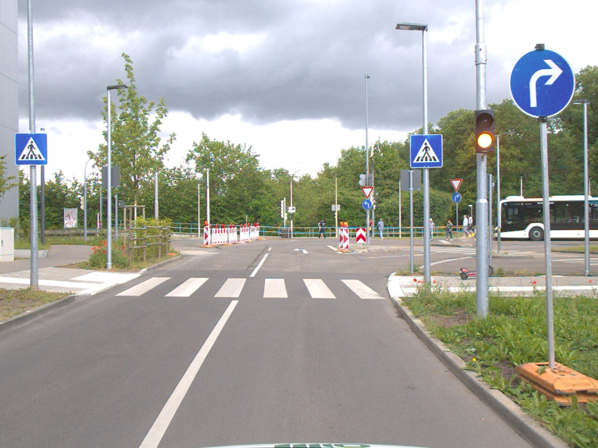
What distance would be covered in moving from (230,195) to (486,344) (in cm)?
6118

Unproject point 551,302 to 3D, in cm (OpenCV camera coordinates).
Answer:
(386, 114, 931)

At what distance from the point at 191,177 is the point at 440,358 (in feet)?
222

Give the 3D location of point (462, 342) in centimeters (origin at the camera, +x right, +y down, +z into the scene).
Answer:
(199, 137, 739)

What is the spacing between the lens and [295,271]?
19.0 metres

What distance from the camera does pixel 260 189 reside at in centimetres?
6932

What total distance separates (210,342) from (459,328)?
335cm

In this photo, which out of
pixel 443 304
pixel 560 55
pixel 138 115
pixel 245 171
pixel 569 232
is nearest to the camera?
pixel 560 55

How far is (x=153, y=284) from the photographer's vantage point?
14276 mm

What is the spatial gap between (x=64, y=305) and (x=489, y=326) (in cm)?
700

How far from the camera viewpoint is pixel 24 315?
29.2ft

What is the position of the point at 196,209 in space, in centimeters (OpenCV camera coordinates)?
(-1145, -155, 6717)

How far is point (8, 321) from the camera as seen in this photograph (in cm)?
828

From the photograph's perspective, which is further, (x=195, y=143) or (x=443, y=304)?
(x=195, y=143)

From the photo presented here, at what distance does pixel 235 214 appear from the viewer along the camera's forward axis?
66.8 m

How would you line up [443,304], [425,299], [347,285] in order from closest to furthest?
[443,304], [425,299], [347,285]

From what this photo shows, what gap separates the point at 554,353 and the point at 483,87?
410cm

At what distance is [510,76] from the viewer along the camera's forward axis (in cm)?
527

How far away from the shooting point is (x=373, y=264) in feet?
72.6

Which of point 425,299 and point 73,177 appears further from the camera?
point 73,177

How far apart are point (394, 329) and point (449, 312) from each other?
152 centimetres

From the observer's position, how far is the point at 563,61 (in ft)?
17.7

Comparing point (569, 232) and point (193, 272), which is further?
point (569, 232)
